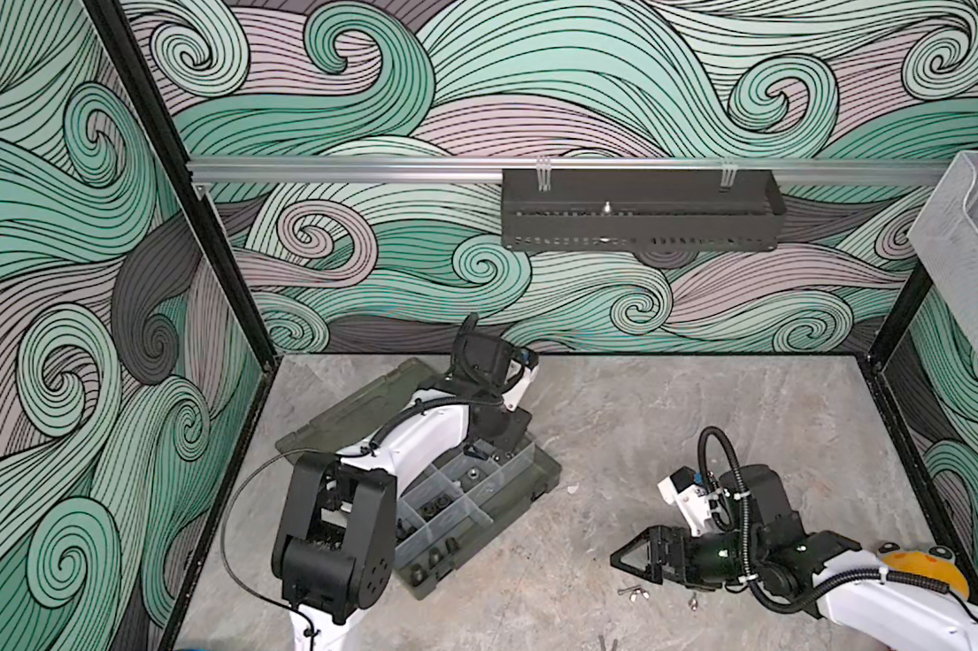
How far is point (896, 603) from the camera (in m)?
0.541
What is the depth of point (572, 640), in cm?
88.9
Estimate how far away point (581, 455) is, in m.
1.086
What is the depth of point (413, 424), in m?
0.660
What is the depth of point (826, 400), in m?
1.173
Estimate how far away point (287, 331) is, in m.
1.237
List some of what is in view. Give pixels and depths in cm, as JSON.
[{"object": "grey compartment organizer box", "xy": [473, 494], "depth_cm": 97.8}]
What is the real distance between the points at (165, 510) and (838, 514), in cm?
103.2
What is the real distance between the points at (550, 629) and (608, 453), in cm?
32.2
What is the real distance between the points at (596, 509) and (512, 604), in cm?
20.2
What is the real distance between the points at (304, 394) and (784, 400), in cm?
88.2
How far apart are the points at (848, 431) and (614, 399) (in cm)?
41.4
